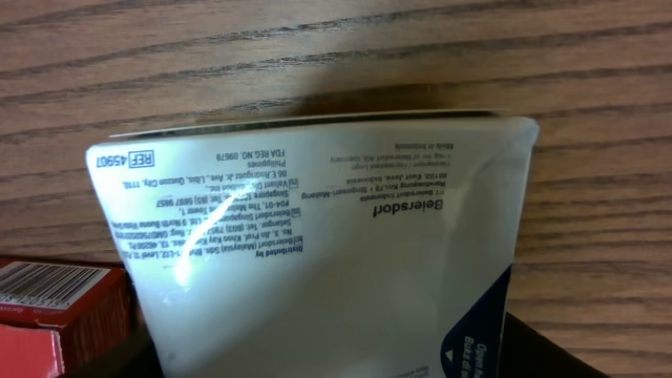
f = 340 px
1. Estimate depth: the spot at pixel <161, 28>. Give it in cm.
9.2
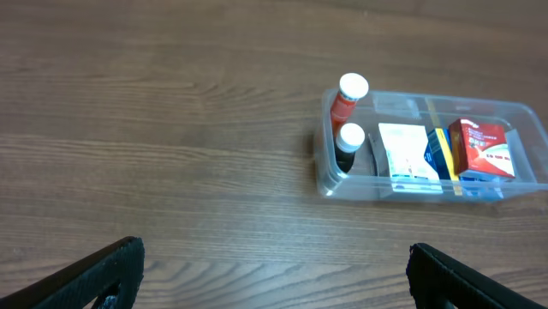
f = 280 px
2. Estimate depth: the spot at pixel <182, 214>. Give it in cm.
36.9
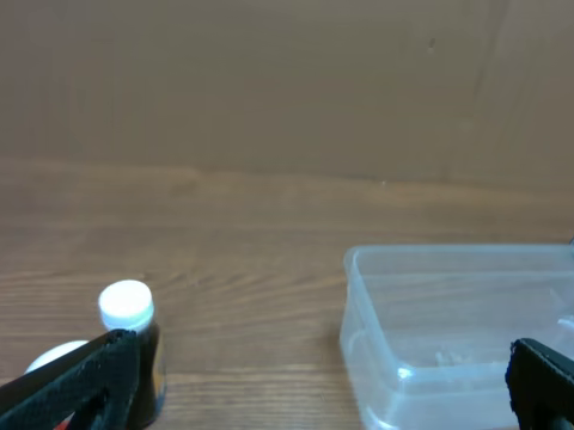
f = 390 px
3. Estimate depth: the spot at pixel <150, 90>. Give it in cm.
56.4
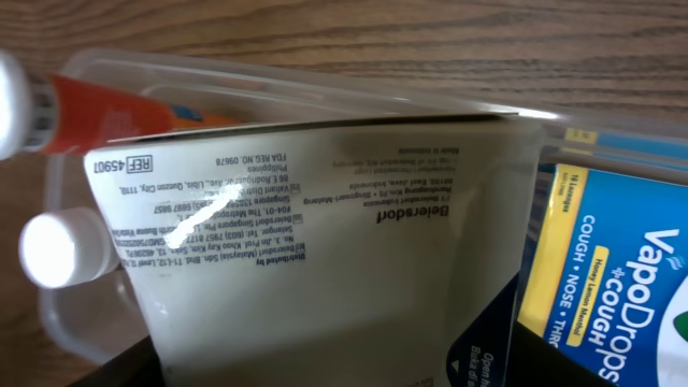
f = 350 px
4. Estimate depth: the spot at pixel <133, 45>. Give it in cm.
25.4
